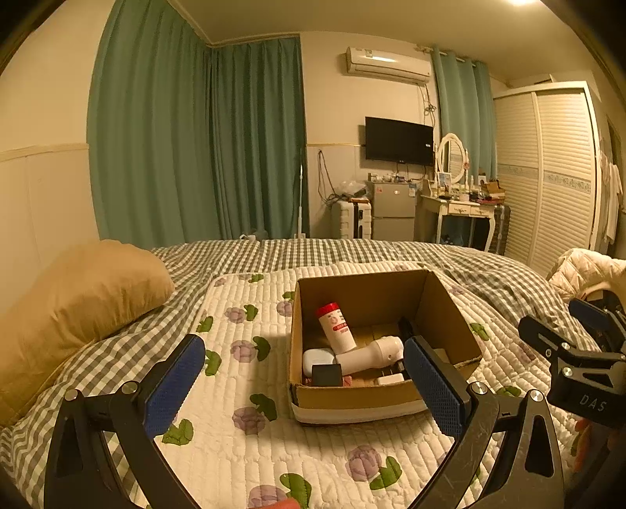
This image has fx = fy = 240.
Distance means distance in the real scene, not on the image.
The spot at 196,125 is how far from the spot at 415,178? Use a full sentence.
The direct distance between the spot at 415,178 and the spot at 196,125 works out to 2.14 metres.

The spot at 389,256 is how far from the spot at 505,254? Use a full sentence.
The direct distance between the spot at 505,254 and the spot at 389,256 works out to 2.37 metres.

The spot at 267,459 is how far from the spot at 129,113? Use a full sentence.
The direct distance between the spot at 129,113 and the spot at 267,459 works out to 1.53 metres.

which one is more distant the spot at 196,125 or the spot at 505,254
Use a full sentence.
Of the spot at 196,125 and the spot at 505,254, the camera is farther from the spot at 505,254.

How far into the scene is the spot at 267,459, counting from the camera? Use a full sentence.
From the viewpoint of this photo, the spot at 267,459 is 0.20 metres away.

Give me the range from the camera to the spot at 129,113. Use a full sentence.
The picture puts the spot at 129,113 at a depth of 0.84 metres.

How much distance separates the camera from the spot at 389,256? Use a full sentence.
The spot at 389,256 has a depth from the camera of 0.64 metres.

